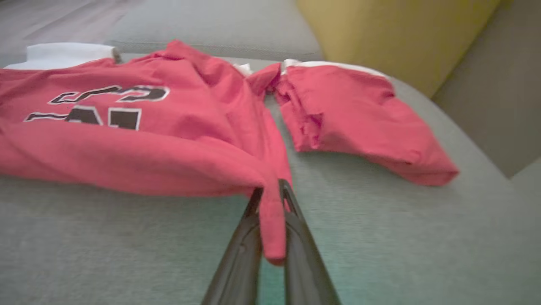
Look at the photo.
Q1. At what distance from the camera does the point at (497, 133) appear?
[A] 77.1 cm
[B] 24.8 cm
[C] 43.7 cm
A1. [C] 43.7 cm

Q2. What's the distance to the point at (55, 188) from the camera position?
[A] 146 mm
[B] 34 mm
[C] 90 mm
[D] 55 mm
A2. [A] 146 mm

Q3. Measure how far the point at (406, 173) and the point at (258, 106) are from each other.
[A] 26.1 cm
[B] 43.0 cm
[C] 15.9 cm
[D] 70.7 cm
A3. [C] 15.9 cm

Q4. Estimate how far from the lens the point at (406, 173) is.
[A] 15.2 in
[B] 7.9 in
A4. [B] 7.9 in

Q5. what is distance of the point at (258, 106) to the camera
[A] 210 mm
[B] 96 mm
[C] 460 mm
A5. [A] 210 mm

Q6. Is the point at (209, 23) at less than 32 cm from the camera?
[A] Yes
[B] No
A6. [B] No

